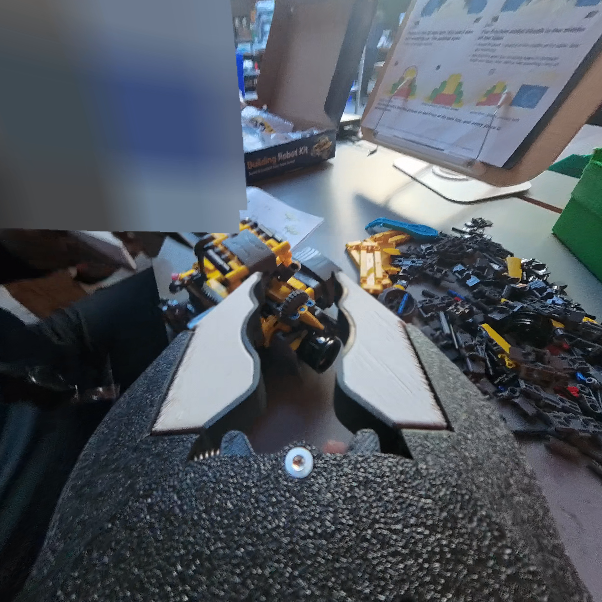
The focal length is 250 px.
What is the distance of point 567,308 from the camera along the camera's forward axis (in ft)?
0.784

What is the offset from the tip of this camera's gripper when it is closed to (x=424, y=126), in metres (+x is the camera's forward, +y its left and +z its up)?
(0.259, -0.201, 0.270)

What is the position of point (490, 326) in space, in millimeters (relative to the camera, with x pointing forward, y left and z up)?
(242, -182, -24)

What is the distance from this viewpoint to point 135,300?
35.7cm

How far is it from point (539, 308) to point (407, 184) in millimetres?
345

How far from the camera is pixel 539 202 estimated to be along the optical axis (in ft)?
1.389

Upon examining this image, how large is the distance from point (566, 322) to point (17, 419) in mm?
482

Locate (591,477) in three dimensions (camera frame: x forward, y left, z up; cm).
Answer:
(16.2, -18.6, -11.3)

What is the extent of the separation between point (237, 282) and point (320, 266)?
0.255ft

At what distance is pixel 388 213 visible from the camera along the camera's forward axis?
1.351 feet

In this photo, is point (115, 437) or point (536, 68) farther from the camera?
point (536, 68)

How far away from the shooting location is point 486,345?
0.226 metres

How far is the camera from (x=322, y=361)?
19.2 cm

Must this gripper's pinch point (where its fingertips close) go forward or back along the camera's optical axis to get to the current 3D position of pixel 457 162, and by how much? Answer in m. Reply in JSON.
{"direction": "forward", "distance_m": 0.213}

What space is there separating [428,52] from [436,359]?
0.555 meters

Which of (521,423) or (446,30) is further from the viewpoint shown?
(446,30)

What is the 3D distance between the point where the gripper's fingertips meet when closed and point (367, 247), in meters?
0.198

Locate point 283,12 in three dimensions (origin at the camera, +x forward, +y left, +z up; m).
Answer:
(0.623, 0.042, 0.711)

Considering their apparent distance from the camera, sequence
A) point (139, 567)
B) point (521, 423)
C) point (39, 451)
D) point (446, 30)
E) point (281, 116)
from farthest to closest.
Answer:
1. point (281, 116)
2. point (446, 30)
3. point (39, 451)
4. point (521, 423)
5. point (139, 567)

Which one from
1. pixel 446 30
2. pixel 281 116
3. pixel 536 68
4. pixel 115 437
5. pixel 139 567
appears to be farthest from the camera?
pixel 281 116

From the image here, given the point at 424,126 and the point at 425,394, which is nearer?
the point at 425,394

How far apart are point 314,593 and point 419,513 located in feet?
0.069

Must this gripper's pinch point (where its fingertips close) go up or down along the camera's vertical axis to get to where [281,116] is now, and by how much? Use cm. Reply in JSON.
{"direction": "up", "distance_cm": 49.4}

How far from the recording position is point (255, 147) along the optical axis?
1.877 feet

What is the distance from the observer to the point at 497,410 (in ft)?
0.630

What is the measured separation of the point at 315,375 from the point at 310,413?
0.032m

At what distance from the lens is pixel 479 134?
0.356 metres
